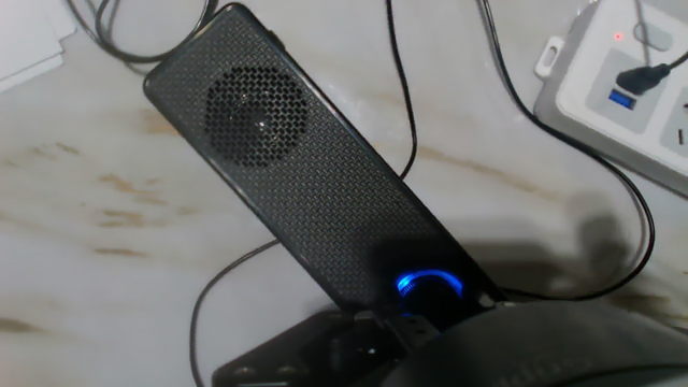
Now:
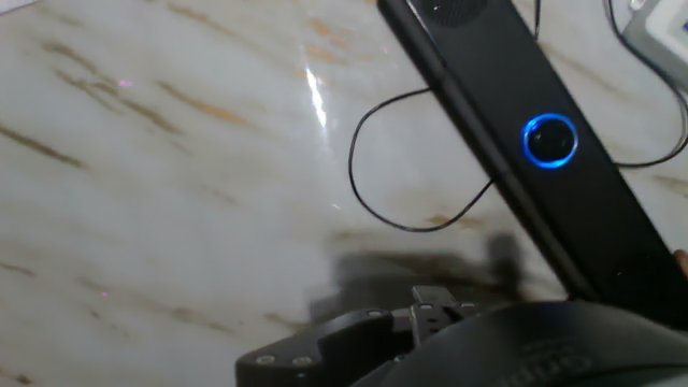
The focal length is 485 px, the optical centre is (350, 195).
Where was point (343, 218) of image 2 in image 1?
out of view
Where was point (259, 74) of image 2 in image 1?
[45, 265]
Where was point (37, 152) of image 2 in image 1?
out of view
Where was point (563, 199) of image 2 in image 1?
out of view
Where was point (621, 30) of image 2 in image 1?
[531, 109]
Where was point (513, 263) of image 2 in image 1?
out of view
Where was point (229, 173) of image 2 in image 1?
out of view
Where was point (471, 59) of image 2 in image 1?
[304, 216]
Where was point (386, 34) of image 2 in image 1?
[209, 178]
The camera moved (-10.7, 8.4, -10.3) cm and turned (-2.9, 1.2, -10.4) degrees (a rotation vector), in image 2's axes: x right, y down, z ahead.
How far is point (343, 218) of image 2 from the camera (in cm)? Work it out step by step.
Same point in image 1: out of view, so can't triangulate
Estimated depth ≈ 37.4 cm
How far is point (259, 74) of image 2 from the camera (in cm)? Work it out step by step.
Same point in image 1: (45, 265)
Lens distortion: small
Without the rotation = (45, 265) rotated by (2.9, -1.2, 10.4) degrees = (26, 183)
Parallax in x = 26 − 259 = -233 px
Pixels from centre = 26 − 350 = -324 px
Depth = (focal length × move right − pixels from centre × move ahead) ÷ parallax = (485 × (-10.7) − (-324) × (-10.3)) ÷ (-233) = (-5189.5 − 3337.2) ÷ (-233) = -8526.7 ÷ (-233) = 36.6 cm
